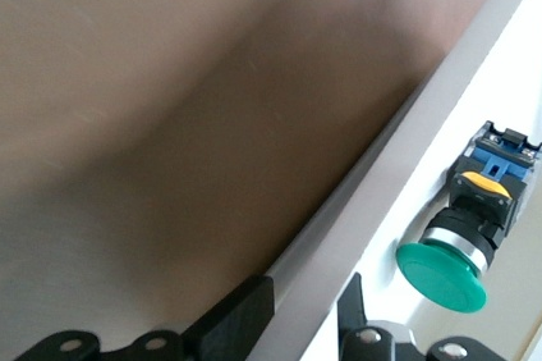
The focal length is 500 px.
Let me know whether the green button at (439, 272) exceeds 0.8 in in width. yes
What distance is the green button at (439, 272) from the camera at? 0.188 m, roughly.
